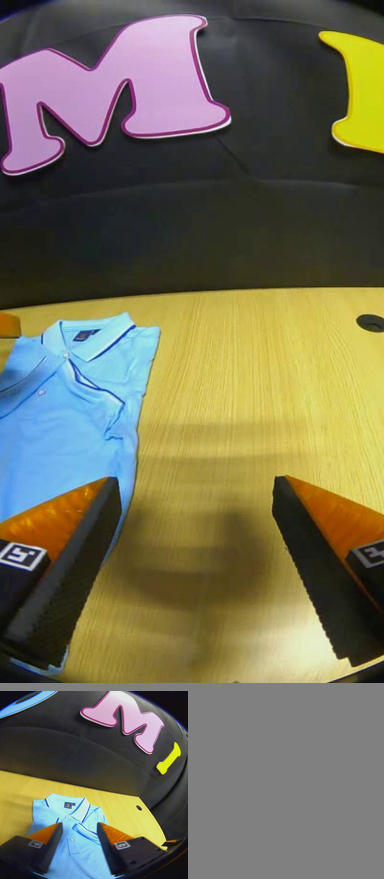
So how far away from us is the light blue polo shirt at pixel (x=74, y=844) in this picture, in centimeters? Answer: Approximately 16.3 centimetres
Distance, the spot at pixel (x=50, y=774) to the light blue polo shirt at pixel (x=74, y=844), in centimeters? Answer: Approximately 30.0 centimetres
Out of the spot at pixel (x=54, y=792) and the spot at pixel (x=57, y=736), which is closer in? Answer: The spot at pixel (x=57, y=736)
